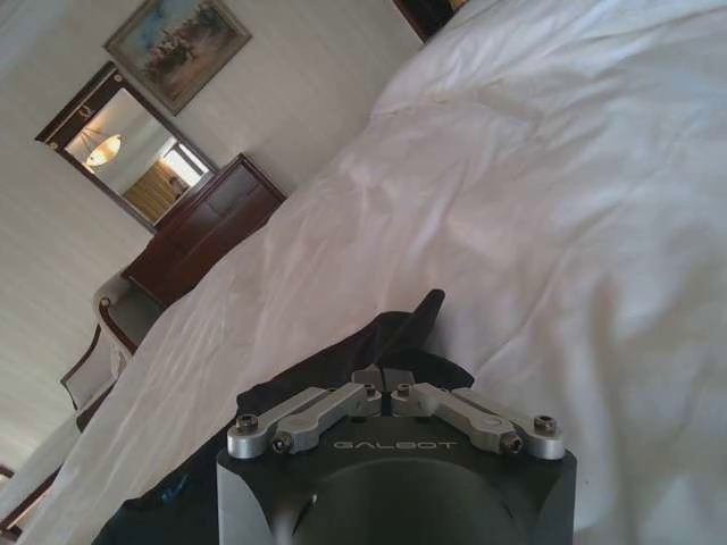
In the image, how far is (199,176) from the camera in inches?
128.21

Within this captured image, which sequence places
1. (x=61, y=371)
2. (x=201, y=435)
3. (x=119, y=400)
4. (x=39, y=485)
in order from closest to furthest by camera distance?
(x=201, y=435), (x=119, y=400), (x=39, y=485), (x=61, y=371)

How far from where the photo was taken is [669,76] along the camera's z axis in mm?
346

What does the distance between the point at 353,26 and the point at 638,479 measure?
11.662 feet

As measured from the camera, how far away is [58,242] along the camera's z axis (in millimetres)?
3212

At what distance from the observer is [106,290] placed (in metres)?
2.76

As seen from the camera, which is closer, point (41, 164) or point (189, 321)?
point (189, 321)

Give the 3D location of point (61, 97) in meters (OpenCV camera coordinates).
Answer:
(-2.000, -1.208, 2.973)

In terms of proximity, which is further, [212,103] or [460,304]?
[212,103]

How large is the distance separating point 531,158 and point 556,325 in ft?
0.68

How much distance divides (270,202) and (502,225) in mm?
2748

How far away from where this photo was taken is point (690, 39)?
379 millimetres

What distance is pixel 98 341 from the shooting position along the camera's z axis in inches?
133.18

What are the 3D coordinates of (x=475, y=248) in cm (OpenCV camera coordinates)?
(10.1, -2.4, 38.6)

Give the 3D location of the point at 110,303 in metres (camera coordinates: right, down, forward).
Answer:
(-1.526, 0.172, 2.725)

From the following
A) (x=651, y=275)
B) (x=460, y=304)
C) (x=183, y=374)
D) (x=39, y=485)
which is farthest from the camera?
(x=39, y=485)

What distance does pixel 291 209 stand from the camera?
49.52 inches

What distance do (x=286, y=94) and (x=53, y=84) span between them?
1539 mm

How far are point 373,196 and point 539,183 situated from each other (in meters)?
0.39

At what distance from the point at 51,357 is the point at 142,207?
1.40m

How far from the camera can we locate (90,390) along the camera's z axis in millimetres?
3411

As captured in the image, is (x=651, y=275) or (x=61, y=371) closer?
(x=651, y=275)

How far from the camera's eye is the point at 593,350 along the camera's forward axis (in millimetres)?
234
